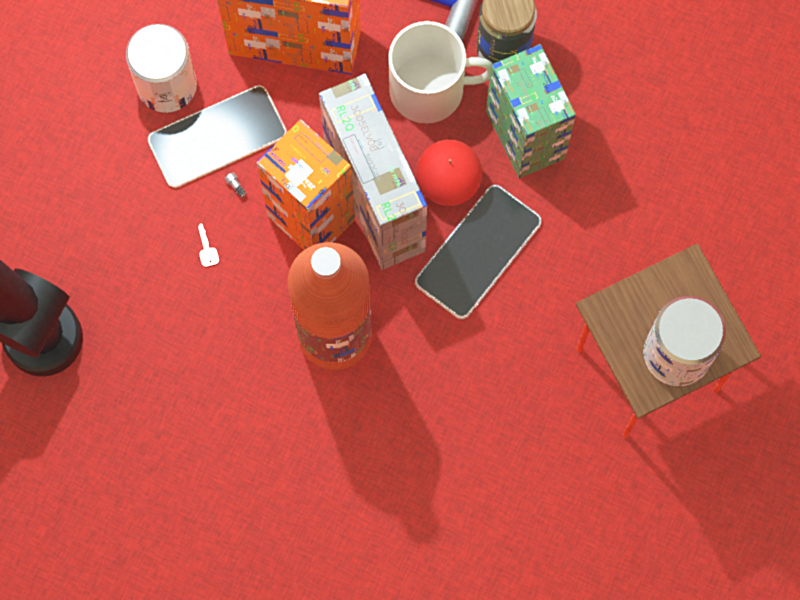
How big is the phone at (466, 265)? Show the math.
Physical span ≈ 16.0 cm
Edges: (437, 302), (518, 201)
Span in the image = √((518 - 437)² + (302 - 201)²) = 129 px
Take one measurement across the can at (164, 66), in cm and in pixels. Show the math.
Physical span ≈ 7.0 cm
Edges: (133, 77), (190, 58)
Span in the image = √((190 - 133)² + (77 - 58)²) = 60 px
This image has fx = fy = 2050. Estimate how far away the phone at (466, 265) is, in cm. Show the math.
Depth = focal length · physical span / span in the image = 2050 · 16.0 / 129 = 254.3 cm
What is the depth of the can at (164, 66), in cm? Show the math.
Depth = focal length · physical span / span in the image = 2050 · 7.0 / 60 = 239.2 cm
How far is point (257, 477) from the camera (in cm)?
239.0
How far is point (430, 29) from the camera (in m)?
2.443
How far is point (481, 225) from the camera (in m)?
2.462
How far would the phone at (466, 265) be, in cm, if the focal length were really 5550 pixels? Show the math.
Depth = focal length · physical span / span in the image = 5550 · 16.0 / 129 = 688.4 cm
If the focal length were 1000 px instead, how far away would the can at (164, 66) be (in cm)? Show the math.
Depth = focal length · physical span / span in the image = 1000 · 7.0 / 60 = 116.7 cm
